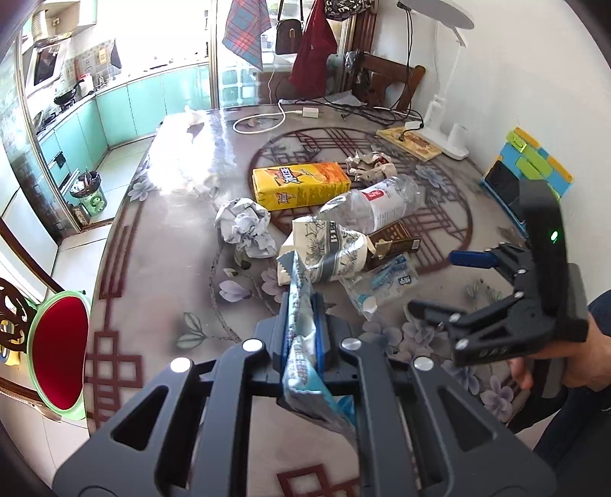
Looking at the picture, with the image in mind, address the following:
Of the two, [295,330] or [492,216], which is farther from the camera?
[492,216]

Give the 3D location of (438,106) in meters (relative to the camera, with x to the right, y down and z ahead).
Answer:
(0.407, -0.406, 0.542)

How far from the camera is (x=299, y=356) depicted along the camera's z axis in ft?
0.24

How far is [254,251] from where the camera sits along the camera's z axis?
259 millimetres

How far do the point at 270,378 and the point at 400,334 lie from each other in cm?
19.8

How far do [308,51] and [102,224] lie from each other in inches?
66.48

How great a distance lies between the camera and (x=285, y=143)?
0.46 meters

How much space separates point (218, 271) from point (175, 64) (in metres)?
2.65

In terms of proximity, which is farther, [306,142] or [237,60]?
[237,60]

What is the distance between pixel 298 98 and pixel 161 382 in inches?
48.42

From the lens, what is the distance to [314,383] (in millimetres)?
67

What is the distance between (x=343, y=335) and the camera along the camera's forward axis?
3.52 inches

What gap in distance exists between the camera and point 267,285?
24.9cm

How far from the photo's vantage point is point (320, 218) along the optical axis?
0.27m

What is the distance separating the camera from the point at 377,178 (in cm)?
33.6

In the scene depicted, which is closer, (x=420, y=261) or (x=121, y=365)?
(x=121, y=365)

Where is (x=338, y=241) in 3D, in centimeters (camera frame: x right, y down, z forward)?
(3.7, 0.2, 25.0)

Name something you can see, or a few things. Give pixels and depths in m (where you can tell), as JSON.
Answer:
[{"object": "crushed paper cup", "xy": [325, 249], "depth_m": 0.253}, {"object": "yellow carton", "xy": [302, 184], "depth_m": 0.308}, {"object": "white lamp", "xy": [435, 114], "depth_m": 0.567}, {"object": "red stool", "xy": [57, 352]}, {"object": "counter", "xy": [172, 275], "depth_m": 0.242}, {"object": "squashed clear bottle", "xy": [378, 203]}]
